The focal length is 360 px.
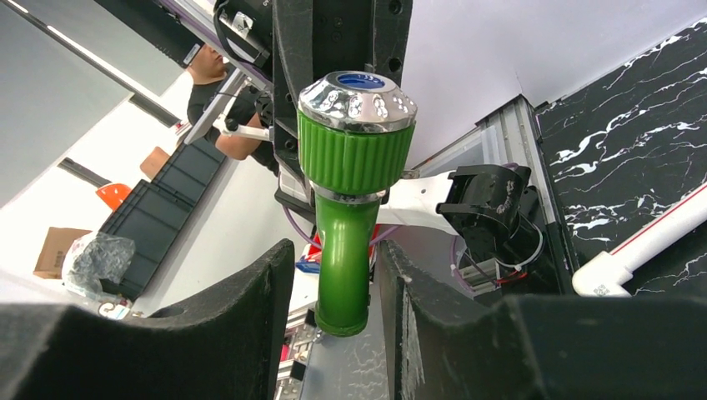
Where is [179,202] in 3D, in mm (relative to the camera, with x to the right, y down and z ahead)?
(-1032, -10, 2128)

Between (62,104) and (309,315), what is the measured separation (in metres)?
2.40

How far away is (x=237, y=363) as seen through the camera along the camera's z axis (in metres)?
0.07

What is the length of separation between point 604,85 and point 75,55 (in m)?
3.00

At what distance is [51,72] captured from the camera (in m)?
2.24

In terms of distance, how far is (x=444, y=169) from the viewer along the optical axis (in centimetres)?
71.5

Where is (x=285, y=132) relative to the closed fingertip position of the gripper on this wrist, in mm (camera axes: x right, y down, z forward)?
(-36, -62, 79)

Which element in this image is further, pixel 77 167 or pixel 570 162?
pixel 77 167

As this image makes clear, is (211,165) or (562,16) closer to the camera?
(562,16)

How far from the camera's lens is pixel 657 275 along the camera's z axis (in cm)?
33.7

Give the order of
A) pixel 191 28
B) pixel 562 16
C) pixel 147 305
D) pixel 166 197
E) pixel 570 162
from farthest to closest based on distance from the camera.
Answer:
pixel 166 197
pixel 147 305
pixel 191 28
pixel 562 16
pixel 570 162

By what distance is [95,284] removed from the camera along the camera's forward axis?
1.73m

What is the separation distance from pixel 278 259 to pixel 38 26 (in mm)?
3182

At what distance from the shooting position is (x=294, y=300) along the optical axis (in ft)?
2.78

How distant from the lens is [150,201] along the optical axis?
203.3cm

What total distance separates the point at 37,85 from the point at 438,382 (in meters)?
2.96

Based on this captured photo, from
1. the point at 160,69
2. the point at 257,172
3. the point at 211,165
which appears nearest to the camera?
the point at 211,165

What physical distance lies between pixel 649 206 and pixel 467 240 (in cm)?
19.0

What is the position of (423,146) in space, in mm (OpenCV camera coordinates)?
(145, -121, 762)

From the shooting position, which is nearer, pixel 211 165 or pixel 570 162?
pixel 570 162

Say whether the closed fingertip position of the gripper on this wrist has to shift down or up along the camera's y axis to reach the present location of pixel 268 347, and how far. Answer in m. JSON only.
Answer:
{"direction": "down", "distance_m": 0.021}

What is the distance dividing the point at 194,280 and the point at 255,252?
39.8cm

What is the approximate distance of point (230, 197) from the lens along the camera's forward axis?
2345 millimetres

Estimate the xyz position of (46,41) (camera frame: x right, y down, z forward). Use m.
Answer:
(-1.979, -1.045, 2.299)

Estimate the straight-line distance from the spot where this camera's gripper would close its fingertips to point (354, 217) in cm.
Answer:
2.1

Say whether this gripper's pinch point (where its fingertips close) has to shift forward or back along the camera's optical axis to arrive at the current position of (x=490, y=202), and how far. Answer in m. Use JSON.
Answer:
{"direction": "forward", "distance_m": 0.224}

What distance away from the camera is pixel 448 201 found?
40.7 centimetres
